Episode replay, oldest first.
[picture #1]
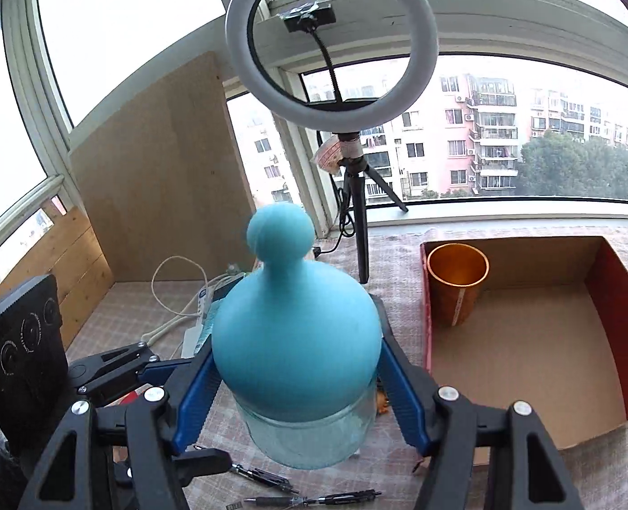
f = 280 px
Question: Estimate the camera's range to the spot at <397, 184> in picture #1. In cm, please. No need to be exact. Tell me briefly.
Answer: 54 centimetres.

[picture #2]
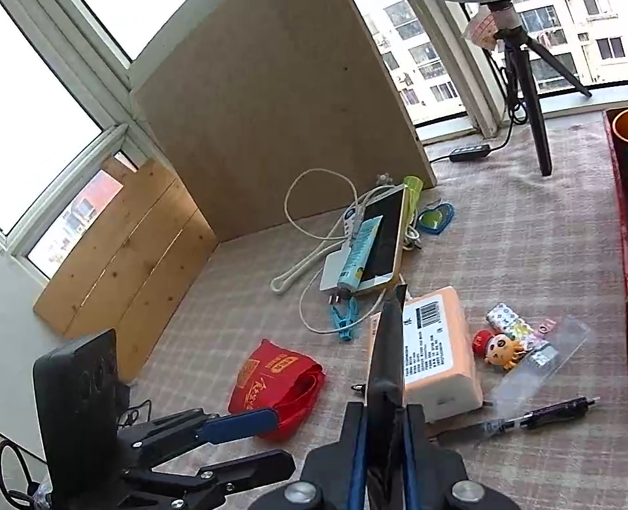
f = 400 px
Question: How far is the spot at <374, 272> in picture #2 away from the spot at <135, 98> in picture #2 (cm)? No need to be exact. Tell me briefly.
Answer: Around 66 centimetres, point to point.

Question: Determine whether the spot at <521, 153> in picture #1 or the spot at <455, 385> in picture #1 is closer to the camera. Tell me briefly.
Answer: The spot at <455, 385> in picture #1, by the look of it.

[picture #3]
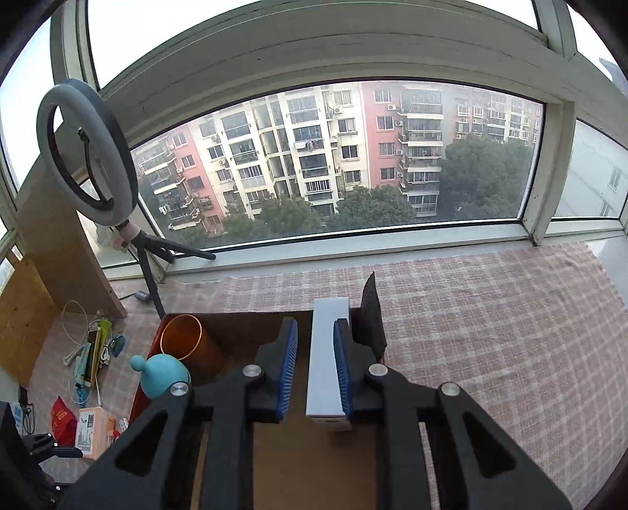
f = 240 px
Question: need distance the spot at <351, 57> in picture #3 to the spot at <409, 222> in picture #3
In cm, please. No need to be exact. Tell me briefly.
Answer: It comes to 33 centimetres.

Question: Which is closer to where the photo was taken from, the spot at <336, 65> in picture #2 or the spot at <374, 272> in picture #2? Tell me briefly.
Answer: It's the spot at <374, 272> in picture #2.

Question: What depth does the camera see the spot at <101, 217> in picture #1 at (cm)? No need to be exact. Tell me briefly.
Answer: The spot at <101, 217> in picture #1 sits about 55 centimetres away.

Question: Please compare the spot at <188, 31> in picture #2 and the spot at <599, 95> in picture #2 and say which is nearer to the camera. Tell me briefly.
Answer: Looks like the spot at <599, 95> in picture #2.

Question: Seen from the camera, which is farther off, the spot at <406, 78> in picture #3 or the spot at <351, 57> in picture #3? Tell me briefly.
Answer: The spot at <406, 78> in picture #3 is further away.

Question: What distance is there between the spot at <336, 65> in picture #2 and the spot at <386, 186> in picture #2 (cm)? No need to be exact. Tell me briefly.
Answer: ~18 centimetres

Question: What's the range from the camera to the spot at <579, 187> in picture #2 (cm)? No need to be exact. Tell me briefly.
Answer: Roughly 36 centimetres.

